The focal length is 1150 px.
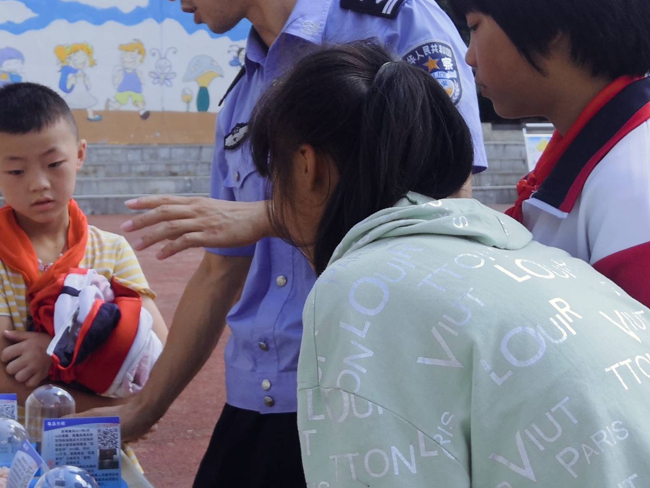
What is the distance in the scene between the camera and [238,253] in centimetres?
217

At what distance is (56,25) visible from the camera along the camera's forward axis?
64.3 feet

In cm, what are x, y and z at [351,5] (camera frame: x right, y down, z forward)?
(5, -43, 206)

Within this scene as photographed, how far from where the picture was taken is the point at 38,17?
64.0 feet

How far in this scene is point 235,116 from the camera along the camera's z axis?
7.26 feet

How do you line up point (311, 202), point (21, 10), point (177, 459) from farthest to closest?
1. point (21, 10)
2. point (177, 459)
3. point (311, 202)

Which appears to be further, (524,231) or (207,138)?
(207,138)

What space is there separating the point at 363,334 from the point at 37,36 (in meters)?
19.4

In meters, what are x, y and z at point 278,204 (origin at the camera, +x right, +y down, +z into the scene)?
(-0.06, -0.05, 1.42)

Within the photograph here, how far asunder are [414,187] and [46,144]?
1.42 meters

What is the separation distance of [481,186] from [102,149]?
22.2ft

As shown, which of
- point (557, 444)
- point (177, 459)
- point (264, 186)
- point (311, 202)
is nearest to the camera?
point (557, 444)

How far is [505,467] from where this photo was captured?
1069mm

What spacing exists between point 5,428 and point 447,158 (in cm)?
110

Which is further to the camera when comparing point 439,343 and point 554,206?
point 554,206

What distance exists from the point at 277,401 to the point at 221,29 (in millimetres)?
702

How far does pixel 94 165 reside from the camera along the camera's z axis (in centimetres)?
1890

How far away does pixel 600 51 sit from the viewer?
1.37 m

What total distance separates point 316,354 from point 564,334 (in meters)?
0.24

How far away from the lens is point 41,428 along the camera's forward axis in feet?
6.92

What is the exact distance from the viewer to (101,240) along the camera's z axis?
2798 mm

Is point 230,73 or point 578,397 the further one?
point 230,73

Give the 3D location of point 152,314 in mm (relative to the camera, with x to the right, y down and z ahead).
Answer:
(-400, 163, 2625)
